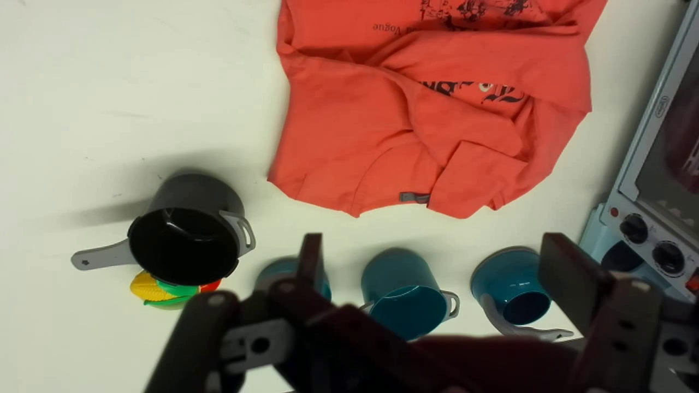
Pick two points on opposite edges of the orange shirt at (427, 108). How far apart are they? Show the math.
Actual size: about 36.5 cm
Endpoints: (288, 108), (590, 108)
Apparent size = 590 - 288 = 302 px
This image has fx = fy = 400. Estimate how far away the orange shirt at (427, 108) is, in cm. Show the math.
Distance = focal length * actual size / apparent size = 400 * 36.5 / 302 = 48.3 cm
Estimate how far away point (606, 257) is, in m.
0.610
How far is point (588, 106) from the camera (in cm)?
49.1
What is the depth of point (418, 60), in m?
0.430
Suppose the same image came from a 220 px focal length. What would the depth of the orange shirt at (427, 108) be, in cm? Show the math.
Distance = focal length * actual size / apparent size = 220 * 36.5 / 302 = 26.6 cm
